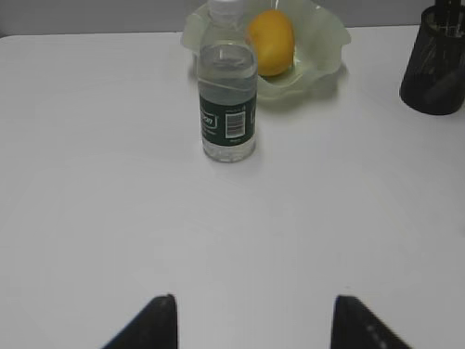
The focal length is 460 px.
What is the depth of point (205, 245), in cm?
42.3
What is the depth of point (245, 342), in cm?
36.1
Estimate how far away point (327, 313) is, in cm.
37.9
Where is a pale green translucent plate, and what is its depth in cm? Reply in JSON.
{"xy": [322, 36], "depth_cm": 61.5}
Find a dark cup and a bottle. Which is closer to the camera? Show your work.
Dark cup: at (452, 42), depth ≈ 49.1 cm
Bottle: at (227, 62), depth ≈ 42.0 cm
Depths: 42.0 < 49.1
Answer: bottle
